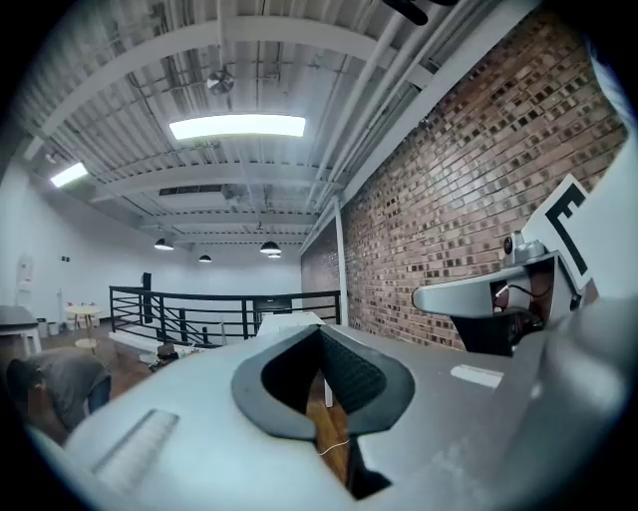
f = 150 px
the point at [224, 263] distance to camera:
5.9 m
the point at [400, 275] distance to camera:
1.3 m
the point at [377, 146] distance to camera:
1.6 m
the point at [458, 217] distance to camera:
0.7 m
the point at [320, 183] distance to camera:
2.2 m
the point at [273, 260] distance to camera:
6.6 m
